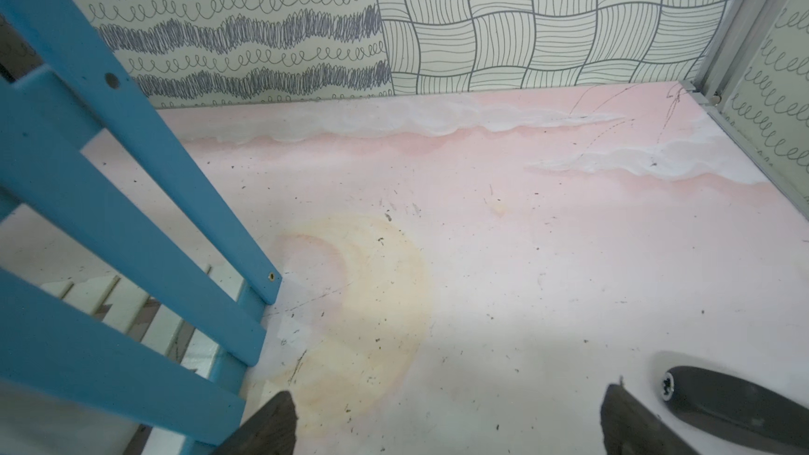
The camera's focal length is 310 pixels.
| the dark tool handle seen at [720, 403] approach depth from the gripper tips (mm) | 32 |
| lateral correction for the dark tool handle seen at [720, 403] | right |
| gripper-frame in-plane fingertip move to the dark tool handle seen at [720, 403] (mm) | 124 to the right, then 41 down |
